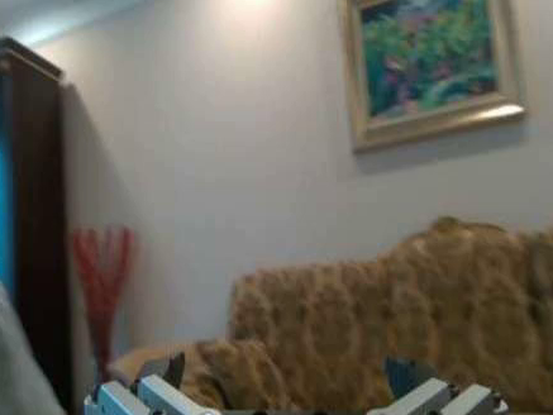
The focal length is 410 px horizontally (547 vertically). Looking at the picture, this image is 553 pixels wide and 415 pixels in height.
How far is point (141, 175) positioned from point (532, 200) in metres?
2.058

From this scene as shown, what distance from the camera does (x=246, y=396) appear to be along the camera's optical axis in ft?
4.588

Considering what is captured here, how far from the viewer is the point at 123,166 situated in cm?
250.3

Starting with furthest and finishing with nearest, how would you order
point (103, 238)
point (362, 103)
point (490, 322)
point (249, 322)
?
point (103, 238)
point (362, 103)
point (249, 322)
point (490, 322)

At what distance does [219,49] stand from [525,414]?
197.5 centimetres

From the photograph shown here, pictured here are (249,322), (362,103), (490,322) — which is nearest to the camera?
(490,322)

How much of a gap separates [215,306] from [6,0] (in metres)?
2.158

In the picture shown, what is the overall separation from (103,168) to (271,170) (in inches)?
43.37

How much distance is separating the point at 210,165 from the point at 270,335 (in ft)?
2.888

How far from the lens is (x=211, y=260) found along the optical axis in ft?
7.473

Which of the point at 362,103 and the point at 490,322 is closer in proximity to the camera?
the point at 490,322

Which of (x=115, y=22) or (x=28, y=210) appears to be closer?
(x=28, y=210)

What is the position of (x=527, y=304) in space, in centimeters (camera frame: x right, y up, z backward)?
(95.5, -27.9, -159.6)

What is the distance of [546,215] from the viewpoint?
188.0 cm

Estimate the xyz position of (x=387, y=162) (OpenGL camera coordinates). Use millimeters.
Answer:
(553, 167, -2093)

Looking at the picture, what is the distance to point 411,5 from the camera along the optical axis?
2.115 meters

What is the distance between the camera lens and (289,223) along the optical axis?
218.8cm

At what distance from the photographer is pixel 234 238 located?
225.8 cm

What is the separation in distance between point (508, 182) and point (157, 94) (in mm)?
1922

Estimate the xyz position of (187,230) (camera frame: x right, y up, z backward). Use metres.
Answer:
(-0.512, -0.101, -2.339)

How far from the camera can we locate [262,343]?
176.5 centimetres

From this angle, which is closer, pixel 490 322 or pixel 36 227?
pixel 490 322

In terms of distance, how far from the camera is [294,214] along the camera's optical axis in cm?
218.4
